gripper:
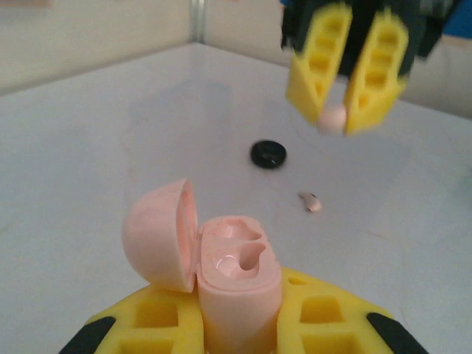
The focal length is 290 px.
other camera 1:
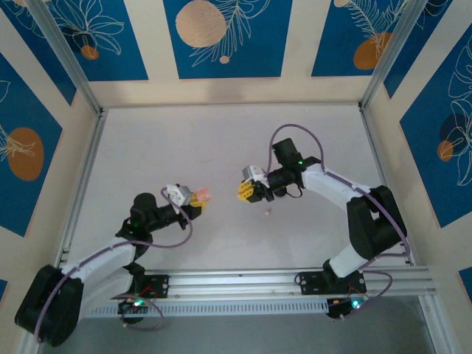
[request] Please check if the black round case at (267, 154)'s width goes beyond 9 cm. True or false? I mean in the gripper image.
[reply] false
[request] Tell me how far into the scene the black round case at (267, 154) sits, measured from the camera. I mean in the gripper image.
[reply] 36.9 cm
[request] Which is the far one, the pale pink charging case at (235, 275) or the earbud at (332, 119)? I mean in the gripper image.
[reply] the earbud
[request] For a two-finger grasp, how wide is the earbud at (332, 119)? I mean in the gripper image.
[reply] 1.4 cm
